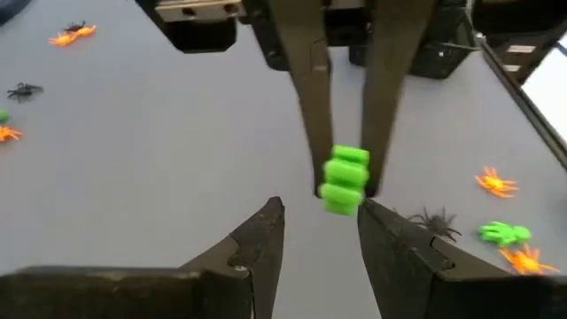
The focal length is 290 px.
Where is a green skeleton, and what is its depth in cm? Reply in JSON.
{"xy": [499, 233], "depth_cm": 22.5}
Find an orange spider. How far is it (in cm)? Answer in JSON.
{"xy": [497, 186], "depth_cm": 26.1}
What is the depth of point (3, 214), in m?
0.23
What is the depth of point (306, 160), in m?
0.28
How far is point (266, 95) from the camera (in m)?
0.34
